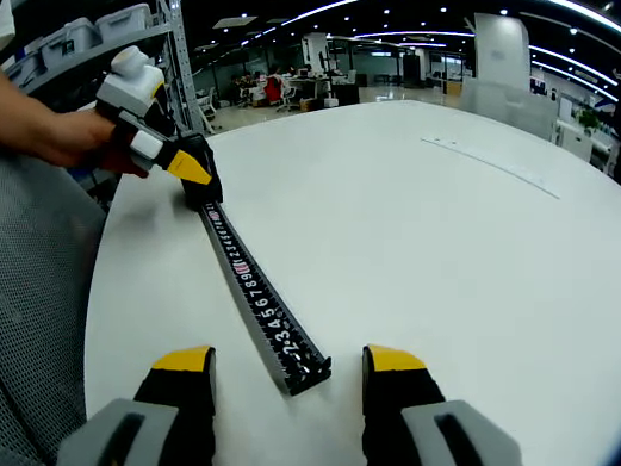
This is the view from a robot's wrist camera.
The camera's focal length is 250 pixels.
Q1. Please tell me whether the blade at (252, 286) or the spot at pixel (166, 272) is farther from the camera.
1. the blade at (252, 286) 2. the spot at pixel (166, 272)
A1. 2. the spot at pixel (166, 272)

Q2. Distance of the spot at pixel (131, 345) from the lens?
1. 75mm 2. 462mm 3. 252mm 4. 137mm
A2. 4. 137mm

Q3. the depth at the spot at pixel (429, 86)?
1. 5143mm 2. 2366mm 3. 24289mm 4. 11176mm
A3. 1. 5143mm

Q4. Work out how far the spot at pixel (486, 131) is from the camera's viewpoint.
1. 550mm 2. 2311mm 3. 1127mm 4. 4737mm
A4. 1. 550mm

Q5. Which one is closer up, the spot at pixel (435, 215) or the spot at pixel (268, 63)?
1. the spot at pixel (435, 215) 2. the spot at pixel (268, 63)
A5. 1. the spot at pixel (435, 215)

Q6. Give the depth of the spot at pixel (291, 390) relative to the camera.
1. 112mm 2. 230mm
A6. 1. 112mm

